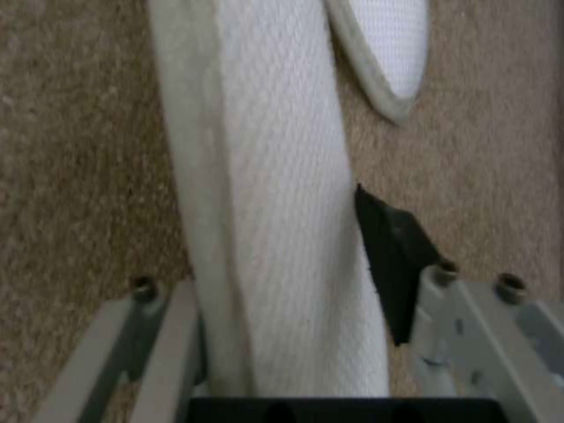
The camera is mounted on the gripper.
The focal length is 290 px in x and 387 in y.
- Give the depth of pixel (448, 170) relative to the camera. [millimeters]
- Roughly 219 millimeters.
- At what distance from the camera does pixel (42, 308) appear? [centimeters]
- 8.9 centimeters, roughly.
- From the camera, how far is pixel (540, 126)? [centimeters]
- 33.3 centimeters.
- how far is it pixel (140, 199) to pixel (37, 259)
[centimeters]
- Somewhere around 3.3 centimeters.
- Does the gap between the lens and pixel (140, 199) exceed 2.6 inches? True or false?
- True
